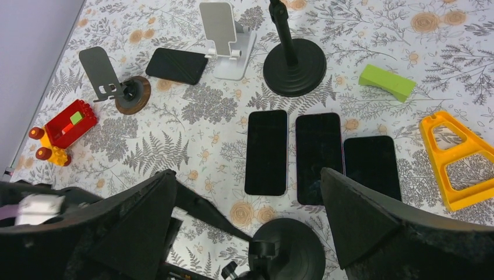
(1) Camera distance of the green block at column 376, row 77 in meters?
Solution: 0.38
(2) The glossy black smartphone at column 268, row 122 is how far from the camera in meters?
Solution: 0.44
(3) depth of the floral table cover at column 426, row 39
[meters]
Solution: 0.40
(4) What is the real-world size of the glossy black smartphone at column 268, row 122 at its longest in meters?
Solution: 0.14
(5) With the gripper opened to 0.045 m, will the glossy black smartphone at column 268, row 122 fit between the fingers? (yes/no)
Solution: no
